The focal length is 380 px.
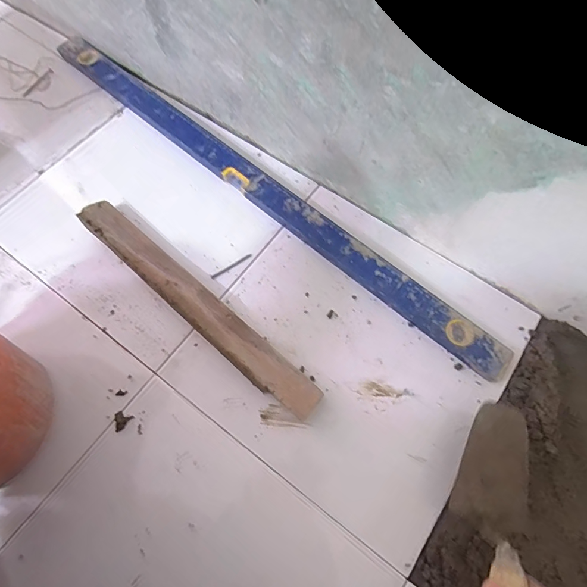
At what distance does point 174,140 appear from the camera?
2.231 ft

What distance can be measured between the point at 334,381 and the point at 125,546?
1.047 ft

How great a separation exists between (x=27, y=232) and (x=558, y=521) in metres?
0.85

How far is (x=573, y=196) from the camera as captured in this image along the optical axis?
1.284ft

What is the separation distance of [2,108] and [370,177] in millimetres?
705

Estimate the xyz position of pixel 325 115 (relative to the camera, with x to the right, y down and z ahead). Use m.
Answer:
(0.044, -0.245, 0.524)

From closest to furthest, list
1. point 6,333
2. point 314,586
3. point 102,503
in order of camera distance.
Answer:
point 314,586, point 102,503, point 6,333

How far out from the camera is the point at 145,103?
699 mm

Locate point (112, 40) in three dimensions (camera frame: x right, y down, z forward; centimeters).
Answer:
(-33.0, -46.0, 70.4)

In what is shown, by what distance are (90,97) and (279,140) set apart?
393 mm

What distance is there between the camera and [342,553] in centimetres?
43.8

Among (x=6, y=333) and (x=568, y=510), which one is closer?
(x=568, y=510)

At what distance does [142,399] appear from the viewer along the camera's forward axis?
51.3cm

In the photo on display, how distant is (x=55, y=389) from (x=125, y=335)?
111 millimetres

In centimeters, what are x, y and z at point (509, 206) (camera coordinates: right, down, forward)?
(25.8, -10.3, 45.0)

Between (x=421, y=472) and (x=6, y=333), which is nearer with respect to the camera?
(x=421, y=472)

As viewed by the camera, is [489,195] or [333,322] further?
[333,322]

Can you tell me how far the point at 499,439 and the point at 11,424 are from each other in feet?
1.78

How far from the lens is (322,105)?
1.686 ft

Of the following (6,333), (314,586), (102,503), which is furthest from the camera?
(6,333)

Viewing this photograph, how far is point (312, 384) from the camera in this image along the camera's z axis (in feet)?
1.62

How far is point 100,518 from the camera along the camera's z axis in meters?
0.46

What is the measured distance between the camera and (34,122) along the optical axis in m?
0.72
